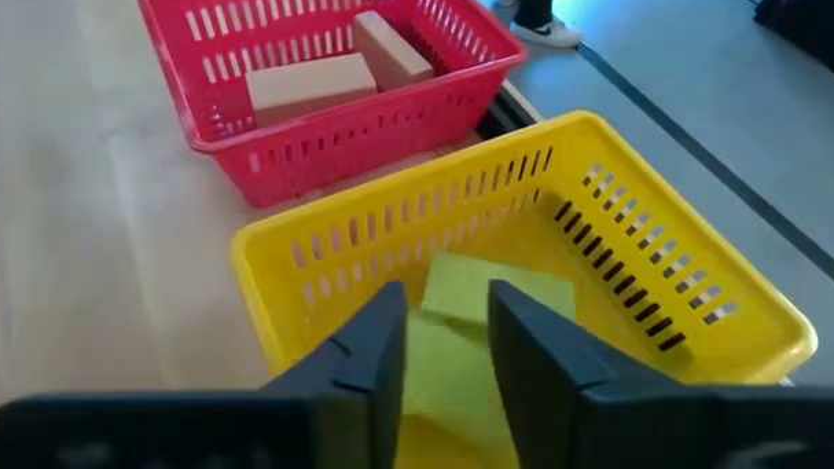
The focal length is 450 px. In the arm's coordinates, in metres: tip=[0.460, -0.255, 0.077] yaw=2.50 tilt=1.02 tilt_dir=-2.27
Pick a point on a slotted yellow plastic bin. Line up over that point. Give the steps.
Slotted yellow plastic bin: at (676, 297)
Where the gripper would land: (421, 382)
Offset right in the image: about 0.098 m
Offset up in the image: about 0.029 m
Image right, in the arm's axes = (cos(yaw), sin(yaw)) = (cos(2.50), sin(2.50)) = (-0.801, 0.598)
Image up, in the arm's axes = (-sin(yaw), cos(yaw)) = (-0.598, -0.801)
Move = offset right * image right + offset up * image up = 0.098 * (-0.801, 0.598) + 0.029 * (-0.598, -0.801) = (-0.096, 0.035) m
Goal = tip + move = (0.460, -0.255) + (-0.096, 0.035) = (0.364, -0.220) m
Length of the move = sqrt((-0.096)^2 + 0.035^2) = 0.102 m
Already lined up (within 0.02 m)? 0.102 >= 0.02, so no
